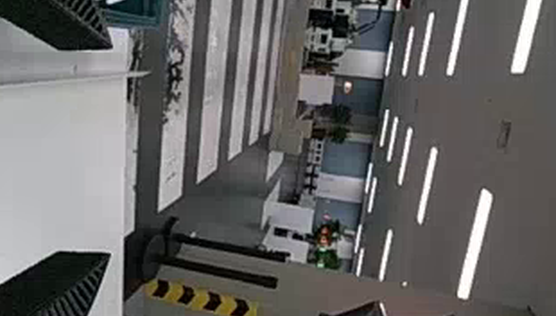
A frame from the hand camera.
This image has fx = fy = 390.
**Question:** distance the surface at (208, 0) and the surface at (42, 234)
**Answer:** 281.6 centimeters

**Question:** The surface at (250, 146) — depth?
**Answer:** 529.6 centimeters

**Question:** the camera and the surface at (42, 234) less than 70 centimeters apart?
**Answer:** yep

